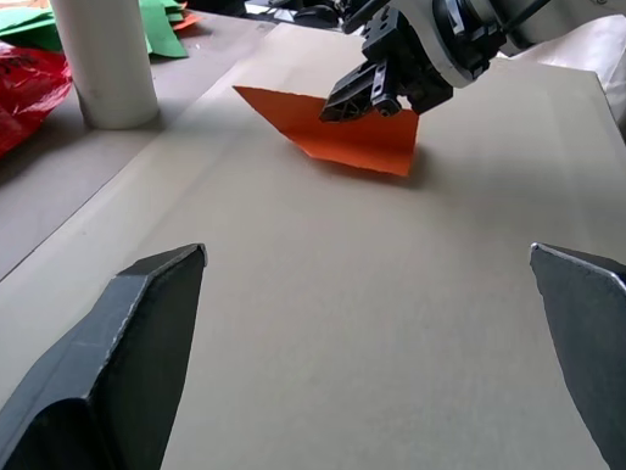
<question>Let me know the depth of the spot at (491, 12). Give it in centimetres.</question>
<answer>The camera is 27.7 centimetres from the spot at (491, 12).</answer>
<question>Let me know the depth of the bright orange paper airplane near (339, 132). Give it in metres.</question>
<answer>The bright orange paper airplane near (339, 132) sits about 0.384 metres away.</answer>
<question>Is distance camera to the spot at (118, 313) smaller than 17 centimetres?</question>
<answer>Yes</answer>
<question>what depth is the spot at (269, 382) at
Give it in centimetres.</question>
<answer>The camera is 23.2 centimetres from the spot at (269, 382).</answer>
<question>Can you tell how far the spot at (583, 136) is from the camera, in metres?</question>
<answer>It's about 0.426 metres away.</answer>
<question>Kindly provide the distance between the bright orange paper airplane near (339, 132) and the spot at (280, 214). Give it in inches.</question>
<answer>Estimated: 3.9 inches.</answer>
